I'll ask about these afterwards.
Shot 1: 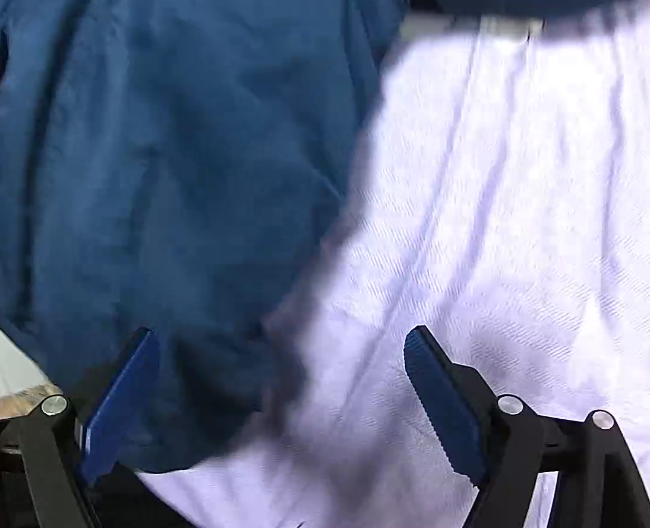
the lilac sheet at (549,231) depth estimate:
13.7 centimeters
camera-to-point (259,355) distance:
17.2 centimeters
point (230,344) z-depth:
16.9 centimeters
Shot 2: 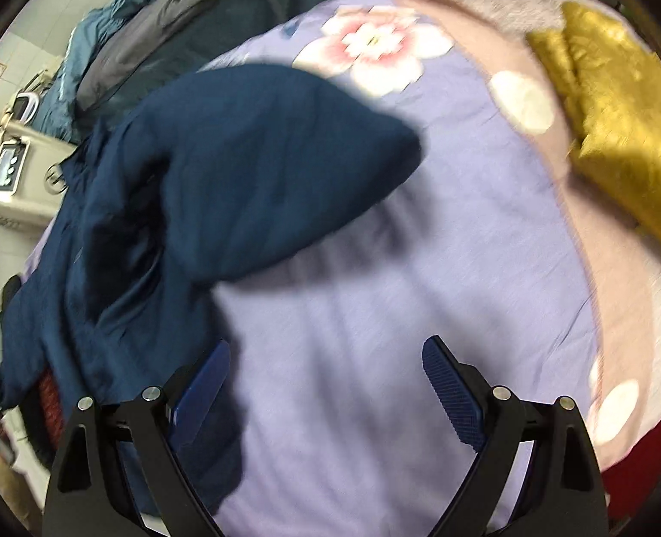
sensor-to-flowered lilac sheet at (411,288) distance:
17.4 centimeters
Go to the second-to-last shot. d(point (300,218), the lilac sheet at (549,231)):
11.2 centimeters
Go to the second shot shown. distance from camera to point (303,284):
19.5 centimeters
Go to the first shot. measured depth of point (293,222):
16.2 centimeters
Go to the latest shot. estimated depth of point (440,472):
15.3 centimeters
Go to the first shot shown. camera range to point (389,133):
16.6 centimeters
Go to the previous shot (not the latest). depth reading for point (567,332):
13.1 centimeters
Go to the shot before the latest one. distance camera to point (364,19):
15.4 centimeters
